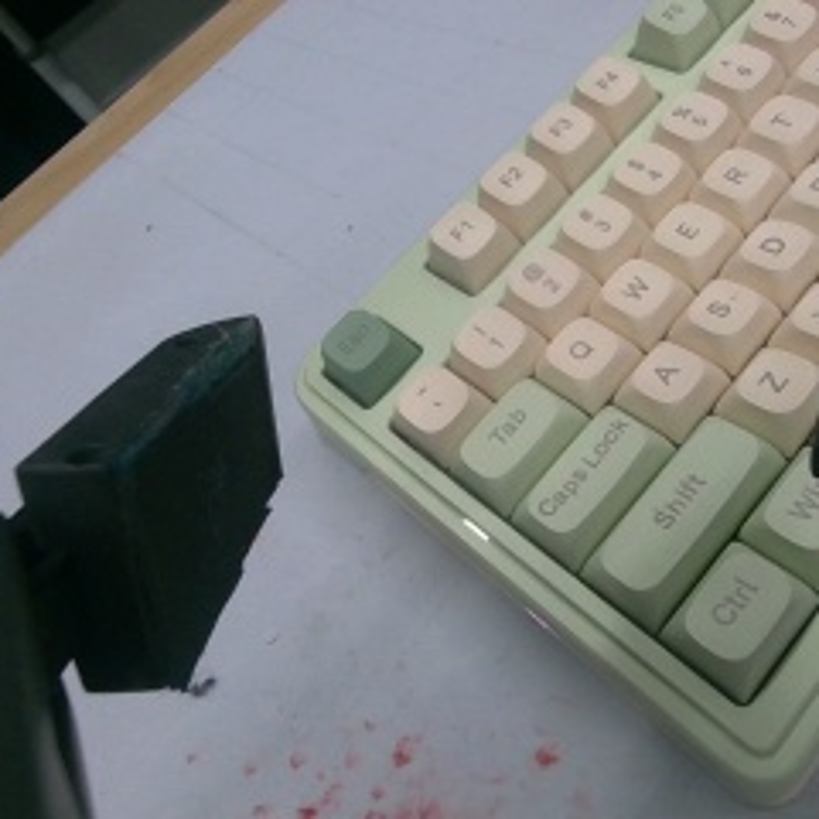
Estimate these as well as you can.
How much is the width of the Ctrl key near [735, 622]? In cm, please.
Roughly 1.7 centimeters.
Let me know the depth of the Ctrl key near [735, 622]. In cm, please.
Roughly 12.3 centimeters.
